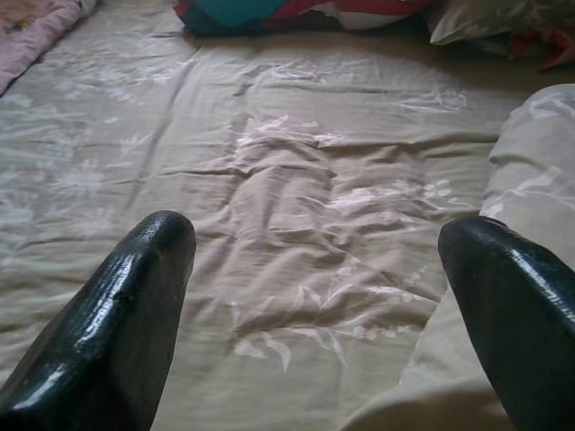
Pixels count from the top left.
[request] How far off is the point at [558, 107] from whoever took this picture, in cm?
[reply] 51.4 cm
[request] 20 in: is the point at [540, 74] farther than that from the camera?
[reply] yes
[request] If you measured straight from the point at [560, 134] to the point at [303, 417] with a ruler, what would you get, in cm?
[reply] 46.7 cm
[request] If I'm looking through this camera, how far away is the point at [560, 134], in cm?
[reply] 47.8 cm
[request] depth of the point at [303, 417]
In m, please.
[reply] 0.349 m
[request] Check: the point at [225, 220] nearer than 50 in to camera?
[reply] yes
